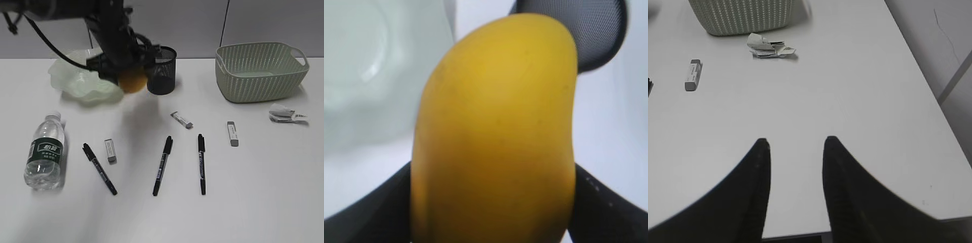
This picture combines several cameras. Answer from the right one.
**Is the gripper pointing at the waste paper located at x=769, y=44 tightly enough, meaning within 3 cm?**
No.

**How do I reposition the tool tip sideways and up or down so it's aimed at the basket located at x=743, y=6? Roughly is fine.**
Left: 9 cm and up: 3 cm.

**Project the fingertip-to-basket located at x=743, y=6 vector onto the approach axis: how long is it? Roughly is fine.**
40 cm.

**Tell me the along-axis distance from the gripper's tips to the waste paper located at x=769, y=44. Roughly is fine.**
38 cm.

